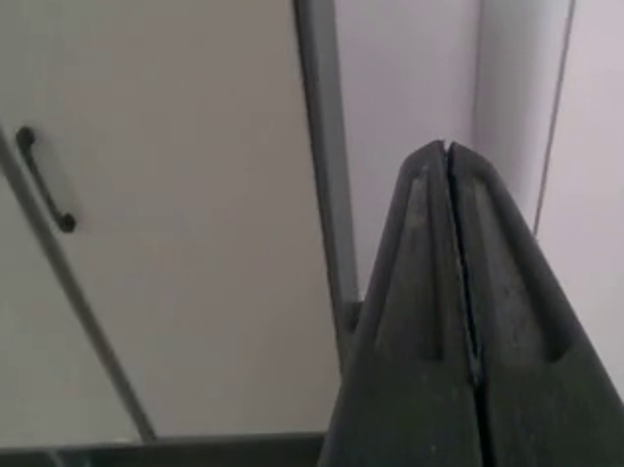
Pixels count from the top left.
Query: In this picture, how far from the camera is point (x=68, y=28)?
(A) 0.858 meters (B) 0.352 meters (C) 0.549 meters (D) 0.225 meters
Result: (B) 0.352 meters
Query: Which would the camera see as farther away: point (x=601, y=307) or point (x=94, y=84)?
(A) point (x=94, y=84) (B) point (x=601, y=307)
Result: (B) point (x=601, y=307)
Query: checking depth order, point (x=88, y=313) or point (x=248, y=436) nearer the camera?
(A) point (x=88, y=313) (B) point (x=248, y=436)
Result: (A) point (x=88, y=313)
